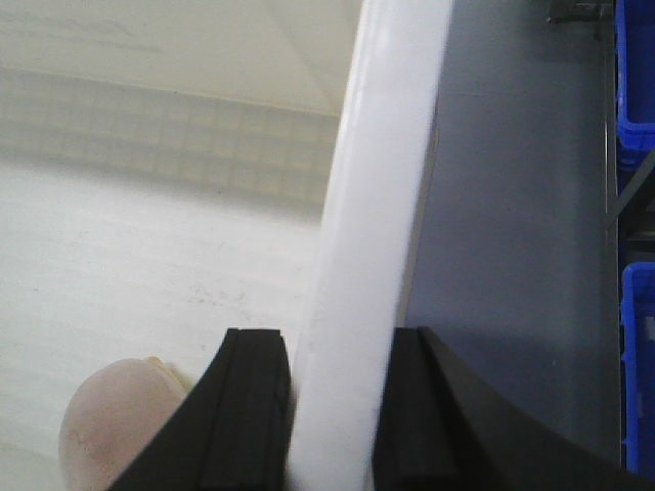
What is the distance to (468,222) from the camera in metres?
1.242

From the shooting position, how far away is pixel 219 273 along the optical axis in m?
0.313

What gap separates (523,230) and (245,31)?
1088 mm

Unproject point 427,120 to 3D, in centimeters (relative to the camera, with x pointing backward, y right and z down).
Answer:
(-9.4, 1.9, -2.0)

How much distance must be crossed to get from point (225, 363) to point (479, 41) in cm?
156.9

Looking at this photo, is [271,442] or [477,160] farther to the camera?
[477,160]

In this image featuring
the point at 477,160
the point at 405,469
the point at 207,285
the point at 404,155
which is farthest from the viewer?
the point at 477,160

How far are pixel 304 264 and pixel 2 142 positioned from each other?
22.8 centimetres

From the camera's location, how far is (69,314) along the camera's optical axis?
1.092 ft

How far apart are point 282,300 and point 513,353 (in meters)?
0.917

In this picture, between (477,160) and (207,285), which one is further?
(477,160)

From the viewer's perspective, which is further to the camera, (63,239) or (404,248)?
(63,239)

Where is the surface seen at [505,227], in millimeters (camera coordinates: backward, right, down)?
(-1219, 434, -4)

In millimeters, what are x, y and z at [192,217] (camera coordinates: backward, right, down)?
(-320, -85, -8)

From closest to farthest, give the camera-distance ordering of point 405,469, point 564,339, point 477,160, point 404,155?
point 405,469 → point 404,155 → point 564,339 → point 477,160

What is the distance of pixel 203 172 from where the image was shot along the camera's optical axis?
32.0 centimetres

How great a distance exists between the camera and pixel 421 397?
0.087 meters

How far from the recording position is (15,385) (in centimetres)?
33.0

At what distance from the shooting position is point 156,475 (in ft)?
0.217

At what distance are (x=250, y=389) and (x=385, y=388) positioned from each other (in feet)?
0.077

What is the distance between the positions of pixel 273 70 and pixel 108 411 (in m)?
0.214

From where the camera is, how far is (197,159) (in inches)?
12.66

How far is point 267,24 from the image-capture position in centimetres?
24.0
